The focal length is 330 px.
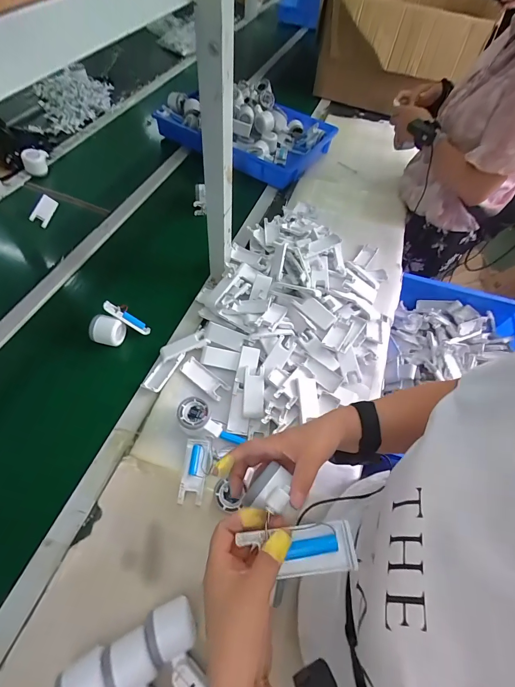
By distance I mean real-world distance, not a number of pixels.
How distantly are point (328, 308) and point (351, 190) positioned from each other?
0.567m

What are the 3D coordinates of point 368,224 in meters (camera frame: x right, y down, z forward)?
(0.316, -0.340, 0.948)

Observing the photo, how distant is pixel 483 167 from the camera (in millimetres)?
703

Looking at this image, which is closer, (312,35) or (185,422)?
(185,422)

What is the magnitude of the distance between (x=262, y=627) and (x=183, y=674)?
0.265 metres

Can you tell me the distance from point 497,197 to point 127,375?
973 mm

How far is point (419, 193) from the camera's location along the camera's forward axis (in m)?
0.914

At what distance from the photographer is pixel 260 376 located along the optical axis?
0.644 metres

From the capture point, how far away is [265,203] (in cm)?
97.5

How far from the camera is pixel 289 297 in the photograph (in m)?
0.720

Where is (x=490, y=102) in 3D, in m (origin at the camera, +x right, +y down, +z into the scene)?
(0.498, -0.515, 0.707)

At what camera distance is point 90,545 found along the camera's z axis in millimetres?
504

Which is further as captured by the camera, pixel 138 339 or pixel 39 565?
pixel 138 339

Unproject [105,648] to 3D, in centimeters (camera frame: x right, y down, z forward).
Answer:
(-19.6, 39.5, 42.9)

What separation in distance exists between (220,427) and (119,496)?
194 millimetres

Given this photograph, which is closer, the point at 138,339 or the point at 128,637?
the point at 128,637

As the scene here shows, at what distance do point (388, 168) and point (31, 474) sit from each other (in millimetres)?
1268

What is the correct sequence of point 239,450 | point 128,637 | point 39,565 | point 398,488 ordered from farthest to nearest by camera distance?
point 39,565 → point 128,637 → point 239,450 → point 398,488

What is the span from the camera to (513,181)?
0.802 m

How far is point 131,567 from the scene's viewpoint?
1.641 ft

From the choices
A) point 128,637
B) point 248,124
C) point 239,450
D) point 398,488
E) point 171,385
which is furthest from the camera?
point 248,124

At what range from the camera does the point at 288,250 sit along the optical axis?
775 millimetres

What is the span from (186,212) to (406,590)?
1009 millimetres
